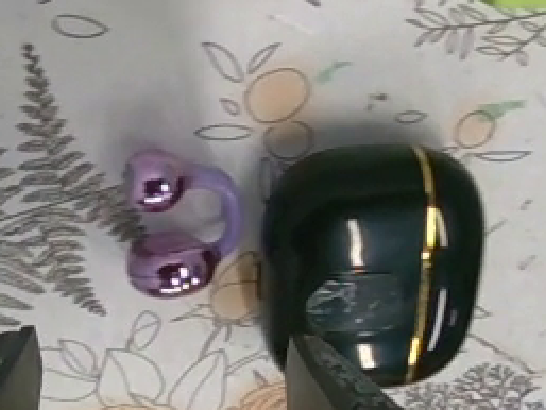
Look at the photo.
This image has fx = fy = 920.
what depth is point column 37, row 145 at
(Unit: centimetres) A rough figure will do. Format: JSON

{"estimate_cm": 18}

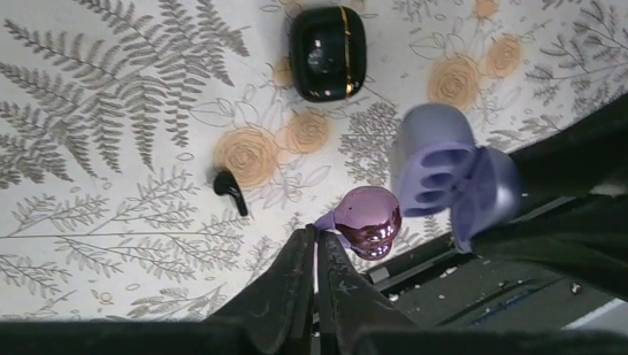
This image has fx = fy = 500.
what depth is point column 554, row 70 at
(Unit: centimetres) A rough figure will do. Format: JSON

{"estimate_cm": 35}

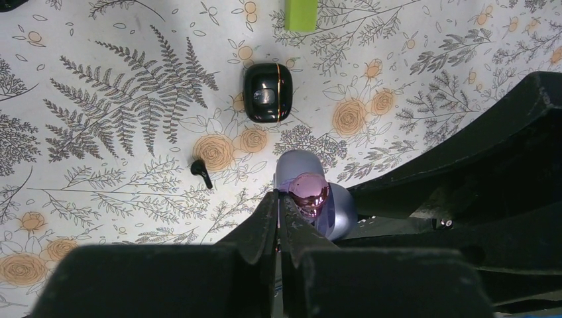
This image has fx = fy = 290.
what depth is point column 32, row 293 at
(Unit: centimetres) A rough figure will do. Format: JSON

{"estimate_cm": 28}

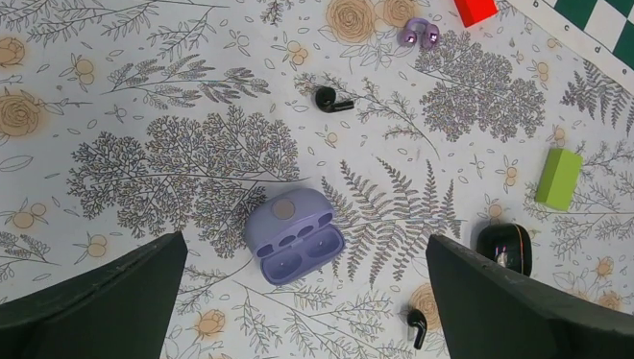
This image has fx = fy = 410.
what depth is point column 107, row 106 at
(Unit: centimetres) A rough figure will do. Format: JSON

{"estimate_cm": 27}

